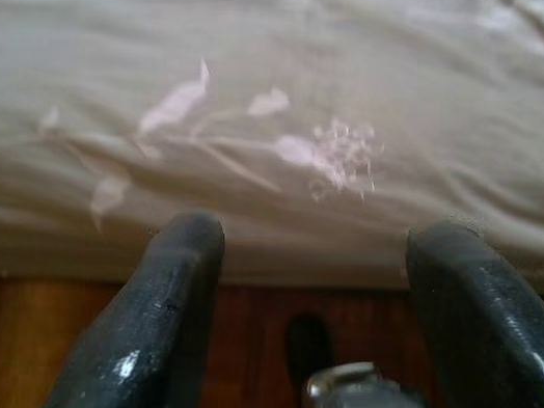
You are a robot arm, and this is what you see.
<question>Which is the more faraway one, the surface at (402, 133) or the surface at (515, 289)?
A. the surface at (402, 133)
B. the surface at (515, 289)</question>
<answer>A</answer>
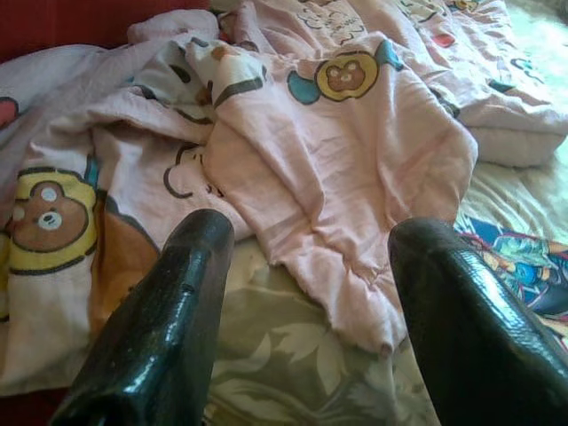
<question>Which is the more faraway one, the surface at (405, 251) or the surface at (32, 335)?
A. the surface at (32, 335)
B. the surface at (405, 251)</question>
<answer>A</answer>
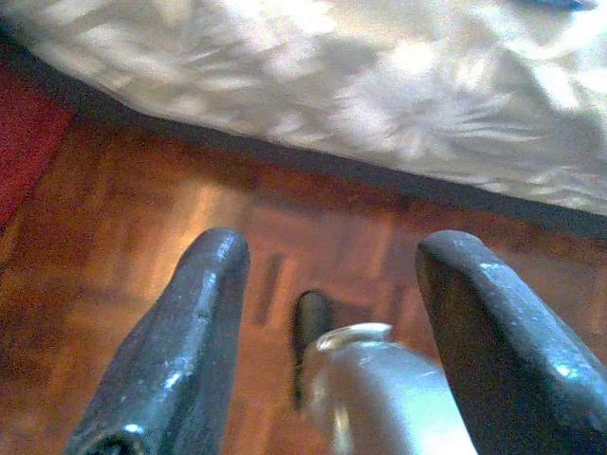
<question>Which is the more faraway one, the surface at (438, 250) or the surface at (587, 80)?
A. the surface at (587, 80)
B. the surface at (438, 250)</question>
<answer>A</answer>
